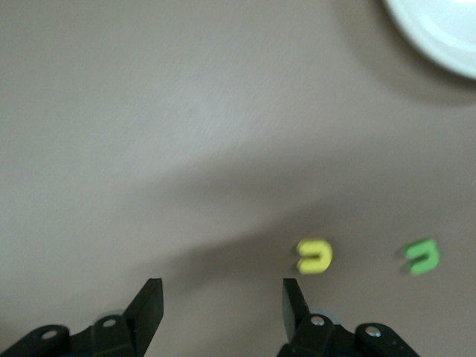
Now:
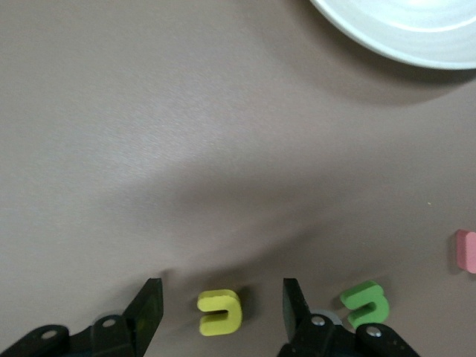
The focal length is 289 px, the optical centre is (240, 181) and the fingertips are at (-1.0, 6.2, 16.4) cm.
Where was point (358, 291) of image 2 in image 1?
[417, 244]
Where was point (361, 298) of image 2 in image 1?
[418, 250]
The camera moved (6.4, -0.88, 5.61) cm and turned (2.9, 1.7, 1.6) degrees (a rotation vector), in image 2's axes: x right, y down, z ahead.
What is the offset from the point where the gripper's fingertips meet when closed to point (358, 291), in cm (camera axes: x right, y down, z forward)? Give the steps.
In image 1: (417, 244)
Lens distortion: small
With the camera's turn undone = (417, 244) rotated by (-2.9, -1.7, -1.6) degrees = (409, 253)
Parallax in x = 409 − 358 = 51 px
Pixels from centre = 409 − 240 = 169 px
Depth = (focal length × move right − pixels from centre × move ahead) / parallax = (289 × 6.4 − 169 × 5.61) / 51 = (1849.6 − 948.09) / 51 = 901.51 / 51 = 17.7 cm
Right of the camera = (x − centre x) × depth / focal length = (358 − 240) × 17.7 / 289 = 7.2 cm
Down from the camera = (y − centre y) × depth / focal length = (291 − 181) × 17.7 / 289 = 6.7 cm
From the fingertips = (right, down, depth) − fingertips = (7.2, 6.7, 17.7) − (-1.0, 6.2, 16.4) = (8.2, 0.5, 1.3) cm
If I closed now, would that point be between the fingertips? no
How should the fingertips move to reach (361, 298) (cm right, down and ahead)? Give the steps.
In image 1: (418, 250)
Lens distortion: small
With the camera's turn undone = (418, 250) rotated by (-2.9, -1.7, -1.6) degrees = (411, 259)
Parallax in x = 411 − 361 = 50 px
Pixels from centre = 411 − 240 = 171 px
Depth = (focal length × move right − pixels from centre × move ahead) / parallax = (289 × 6.4 − 171 × 5.61) / 50 = (1849.6 − 959.31) / 50 = 890.29 / 50 = 17.8 cm
Right of the camera = (x − centre x) × depth / focal length = (361 − 240) × 17.8 / 289 = 7.5 cm
Down from the camera = (y − centre y) × depth / focal length = (298 − 181) × 17.8 / 289 = 7.2 cm
From the fingertips = (right, down, depth) − fingertips = (7.5, 7.2, 17.8) − (-1.0, 6.2, 16.4) = (8.5, 1.0, 1.4) cm
If I closed now, would that point be between the fingertips? no
